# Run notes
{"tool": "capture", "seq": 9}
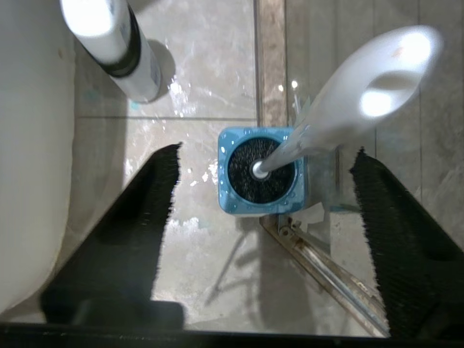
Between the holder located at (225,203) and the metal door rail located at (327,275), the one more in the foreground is the holder.
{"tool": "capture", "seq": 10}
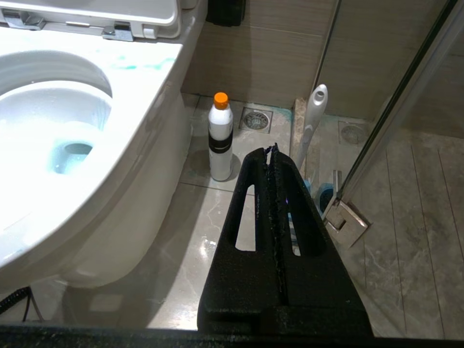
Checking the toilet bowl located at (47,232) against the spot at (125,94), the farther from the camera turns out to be the spot at (125,94).
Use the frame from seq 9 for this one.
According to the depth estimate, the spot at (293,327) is 21.2 in from the camera.
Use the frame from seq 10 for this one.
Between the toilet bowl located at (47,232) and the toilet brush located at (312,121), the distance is 15.6 in.
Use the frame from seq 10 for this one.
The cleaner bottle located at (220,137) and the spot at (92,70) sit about 12.0 in from each other.
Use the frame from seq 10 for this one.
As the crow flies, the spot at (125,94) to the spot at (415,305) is 29.7 in.
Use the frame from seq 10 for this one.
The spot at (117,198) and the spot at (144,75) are 8.2 in apart.
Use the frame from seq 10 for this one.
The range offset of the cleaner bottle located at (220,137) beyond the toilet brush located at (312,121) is 9.9 in.
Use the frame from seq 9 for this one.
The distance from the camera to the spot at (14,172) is 15.0 in.
